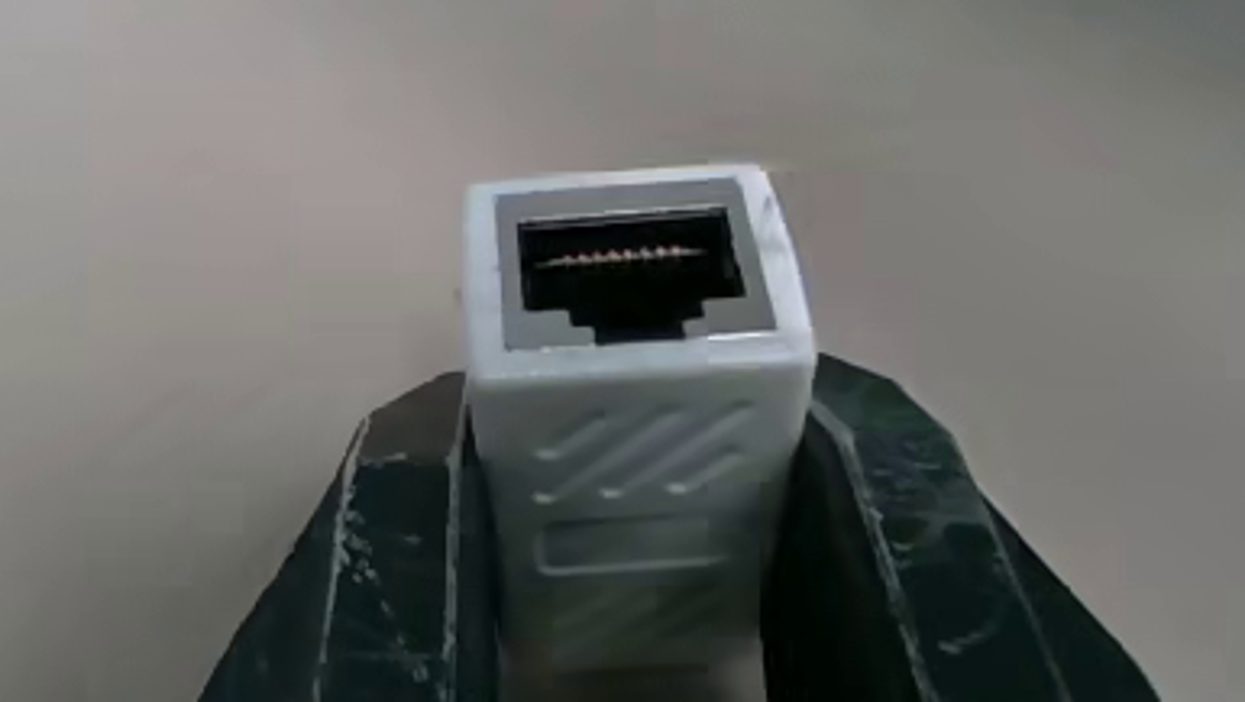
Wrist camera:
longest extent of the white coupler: 3.4 centimeters
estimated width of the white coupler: 2.0 centimeters
